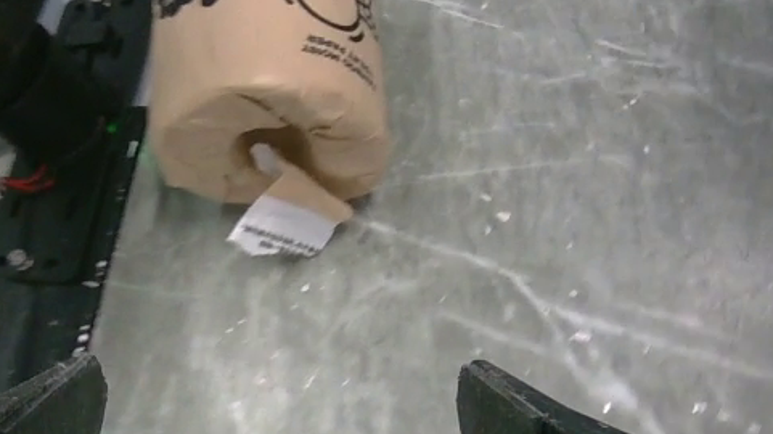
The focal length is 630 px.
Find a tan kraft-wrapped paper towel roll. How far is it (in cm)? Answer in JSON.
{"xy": [265, 34], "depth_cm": 25.2}
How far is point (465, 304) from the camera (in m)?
0.295
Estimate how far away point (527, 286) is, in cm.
28.9
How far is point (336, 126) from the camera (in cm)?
26.4
